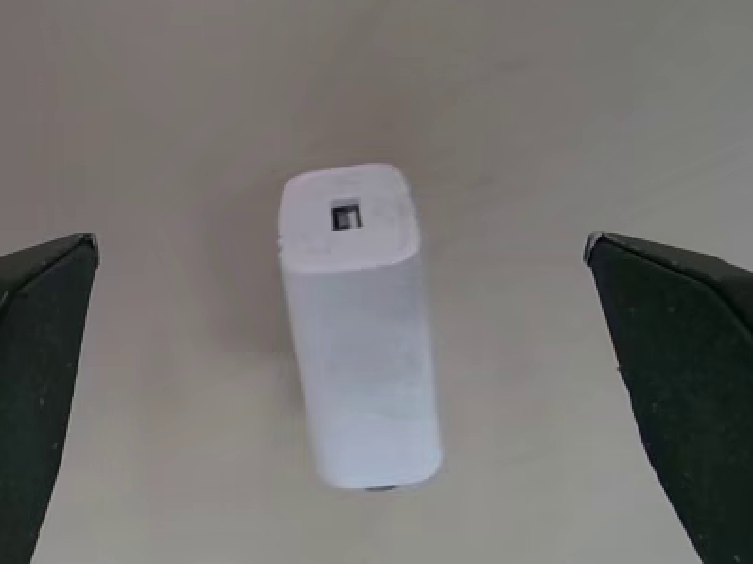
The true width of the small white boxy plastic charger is 2.0 centimetres.
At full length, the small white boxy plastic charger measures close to 5.1 centimetres.
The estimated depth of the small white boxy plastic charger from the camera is 10.7 centimetres.
